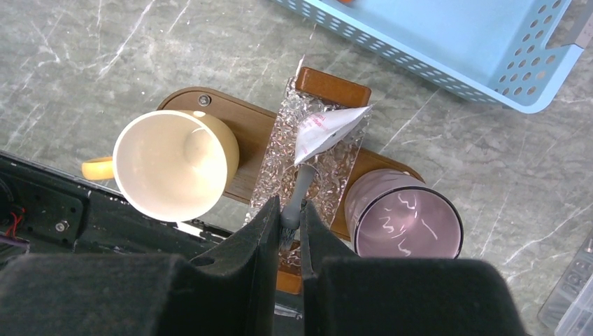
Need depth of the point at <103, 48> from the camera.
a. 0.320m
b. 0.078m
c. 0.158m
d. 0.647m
a
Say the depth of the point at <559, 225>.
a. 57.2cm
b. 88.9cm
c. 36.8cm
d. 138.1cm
c
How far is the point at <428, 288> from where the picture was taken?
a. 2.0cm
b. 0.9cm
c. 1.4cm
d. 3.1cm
d
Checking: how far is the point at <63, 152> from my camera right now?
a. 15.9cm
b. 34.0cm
b
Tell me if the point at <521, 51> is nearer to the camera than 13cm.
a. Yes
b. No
b
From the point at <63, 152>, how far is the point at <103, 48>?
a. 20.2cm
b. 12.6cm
b
